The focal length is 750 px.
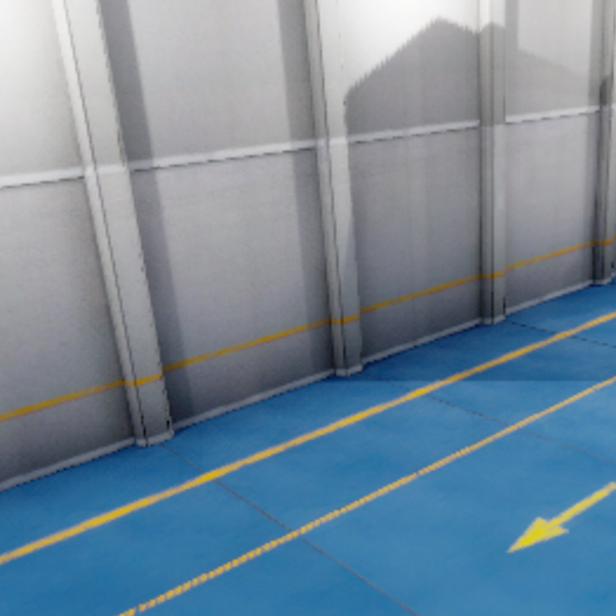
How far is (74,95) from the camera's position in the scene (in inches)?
401

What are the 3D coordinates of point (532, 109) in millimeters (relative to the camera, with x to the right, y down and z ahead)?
(4688, -4027, 15739)

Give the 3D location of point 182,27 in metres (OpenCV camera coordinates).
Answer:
(-1.71, -3.86, 11.08)

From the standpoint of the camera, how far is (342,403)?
12395 mm

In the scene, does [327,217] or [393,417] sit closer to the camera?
[393,417]

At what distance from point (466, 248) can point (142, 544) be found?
362 inches

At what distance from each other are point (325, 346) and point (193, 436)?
10.1 ft

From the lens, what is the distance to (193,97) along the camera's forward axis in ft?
37.2

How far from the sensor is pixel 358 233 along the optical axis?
44.4 feet

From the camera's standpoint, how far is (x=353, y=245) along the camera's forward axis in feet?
43.4

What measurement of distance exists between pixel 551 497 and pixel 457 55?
8.77 metres

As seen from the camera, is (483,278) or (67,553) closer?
(67,553)

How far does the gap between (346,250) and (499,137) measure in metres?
4.29

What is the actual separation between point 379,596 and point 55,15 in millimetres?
8041

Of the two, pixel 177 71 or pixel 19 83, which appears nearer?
pixel 19 83

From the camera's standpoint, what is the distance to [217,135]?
38.2 ft

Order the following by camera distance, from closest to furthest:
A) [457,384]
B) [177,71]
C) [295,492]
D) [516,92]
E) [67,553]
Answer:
[67,553], [295,492], [177,71], [457,384], [516,92]

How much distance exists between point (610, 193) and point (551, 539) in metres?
11.7

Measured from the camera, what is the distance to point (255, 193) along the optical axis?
1218 centimetres

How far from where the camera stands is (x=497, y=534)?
324 inches

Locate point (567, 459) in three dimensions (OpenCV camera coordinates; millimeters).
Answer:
(3515, 2065, 9771)

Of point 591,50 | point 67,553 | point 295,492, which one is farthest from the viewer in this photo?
point 591,50

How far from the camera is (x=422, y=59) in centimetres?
1376
